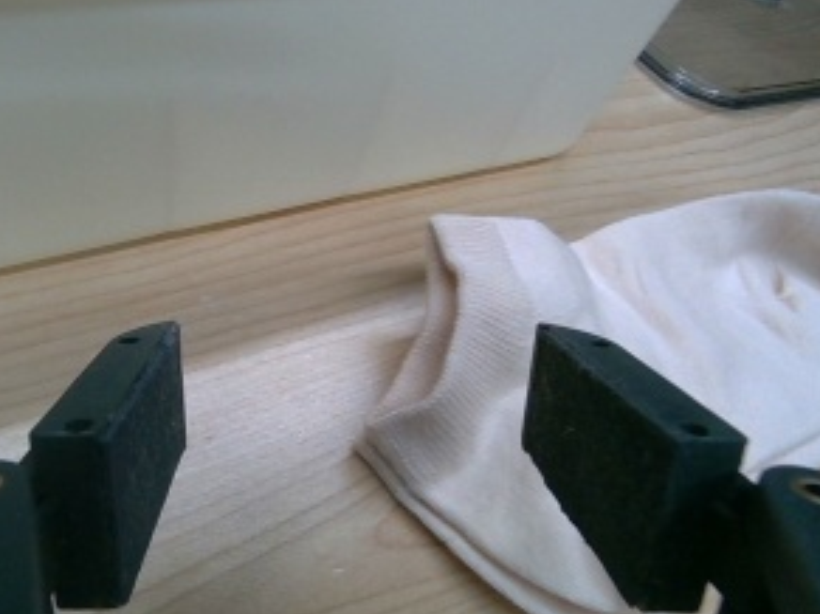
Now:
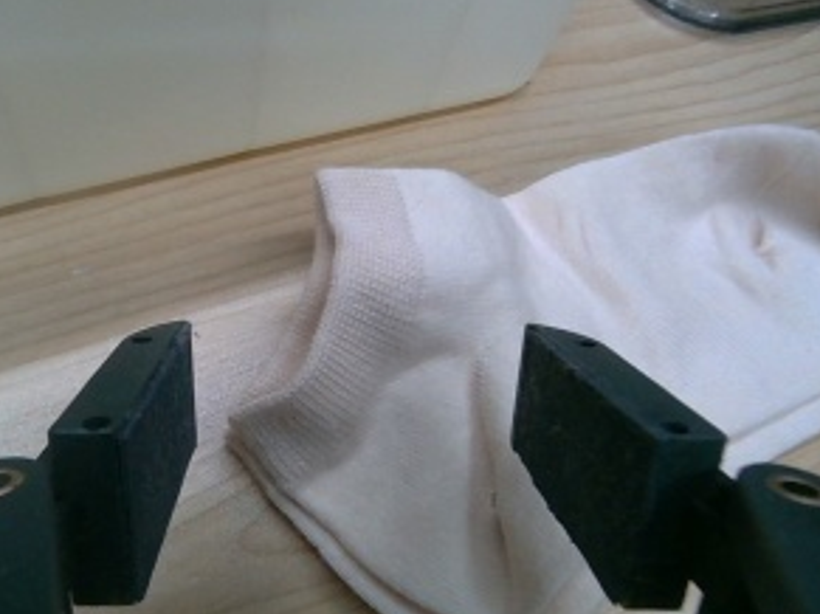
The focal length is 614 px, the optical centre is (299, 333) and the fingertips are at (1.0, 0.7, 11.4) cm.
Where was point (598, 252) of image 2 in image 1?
[652, 293]
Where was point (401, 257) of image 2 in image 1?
[513, 291]
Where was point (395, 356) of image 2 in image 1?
[507, 376]
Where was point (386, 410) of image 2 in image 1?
[499, 422]
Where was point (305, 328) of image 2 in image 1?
[430, 350]
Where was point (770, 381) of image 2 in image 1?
[803, 407]
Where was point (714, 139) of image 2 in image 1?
[742, 200]
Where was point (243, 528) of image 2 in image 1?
[376, 525]
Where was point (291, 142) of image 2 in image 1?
[378, 190]
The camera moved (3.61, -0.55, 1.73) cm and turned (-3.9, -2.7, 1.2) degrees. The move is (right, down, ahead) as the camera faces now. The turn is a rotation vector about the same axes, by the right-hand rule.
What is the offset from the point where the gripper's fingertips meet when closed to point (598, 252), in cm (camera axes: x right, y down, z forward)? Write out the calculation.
Same point in image 1: (652, 293)
Lens distortion: small
Corrected for the turn = (652, 293) rotated by (3.9, 2.7, -1.2) degrees = (693, 241)
Parallax in x = 693 − 598 = 95 px
Pixels from centre = 693 − 299 = 394 px
Depth = (focal length × move right − pixels from centre × move ahead) ÷ parallax = (614 × 3.61 − 394 × 1.73) ÷ 95 = (2216.54 − 681.62) ÷ 95 = 1534.92 ÷ 95 = 16.2 cm
Right of the camera = (x − centre x) × depth ÷ focal length = (598 − 299) × 16.2 ÷ 614 = 7.9 cm
Down from the camera = (y − centre y) × depth ÷ focal length = (252 − 333) × 16.2 ÷ 614 = -2.1 cm
Offset = (right, down, depth) − fingertips = (7.9, -2.1, 16.2) − (1.0, 0.7, 11.4) = (6.9, -2.8, 4.8) cm
Between the fingers? no
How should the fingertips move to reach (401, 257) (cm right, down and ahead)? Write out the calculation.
Same point in image 1: (513, 291)
Lens distortion: small
Corrected for the turn = (513, 291) rotated by (3.9, 2.7, -1.2) degrees = (546, 243)
Parallax in x = 546 − 401 = 145 px
Pixels from centre = 546 − 299 = 247 px
Depth = (focal length × move right − pixels from centre × move ahead) ÷ parallax = (614 × 3.61 − 247 × 1.73) ÷ 145 = (2216.54 − 427.31) ÷ 145 = 1789.23 ÷ 145 = 12.3 cm
Right of the camera = (x − centre x) × depth ÷ focal length = (401 − 299) × 12.3 ÷ 614 = 2.0 cm
Down from the camera = (y − centre y) × depth ÷ focal length = (257 − 333) × 12.3 ÷ 614 = -1.5 cm
Offset = (right, down, depth) − fingertips = (2.0, -1.5, 12.3) − (1.0, 0.7, 11.4) = (1.0, -2.2, 0.9) cm
Between the fingers? no
